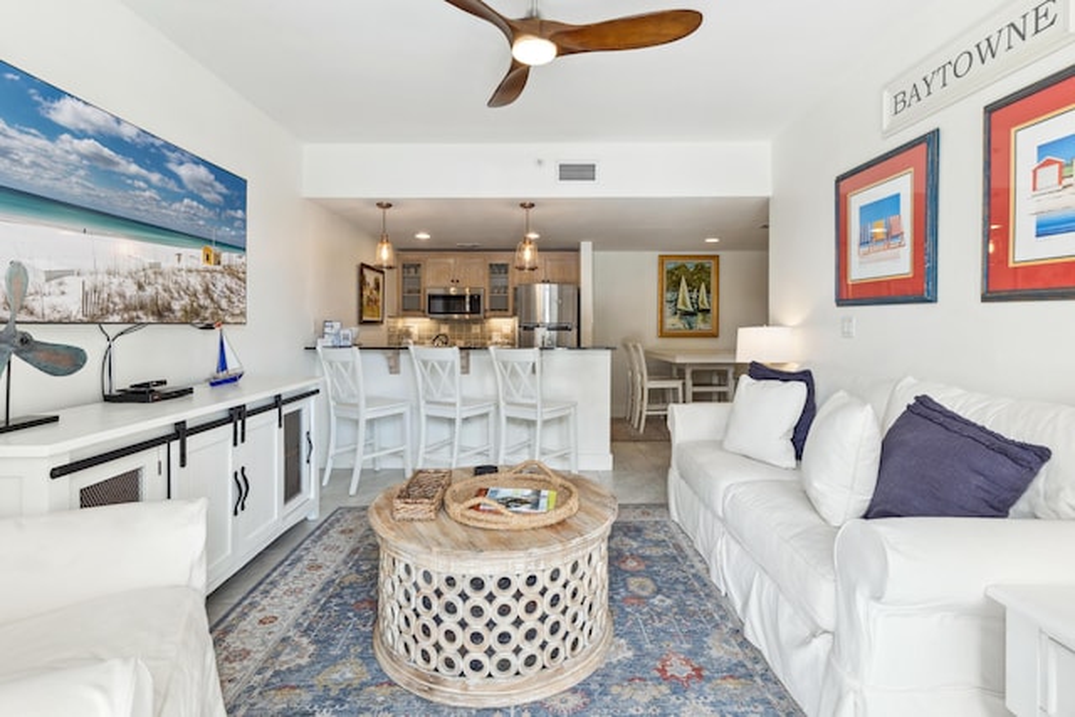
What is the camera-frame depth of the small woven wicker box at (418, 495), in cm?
186.8
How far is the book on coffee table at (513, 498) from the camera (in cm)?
196.8
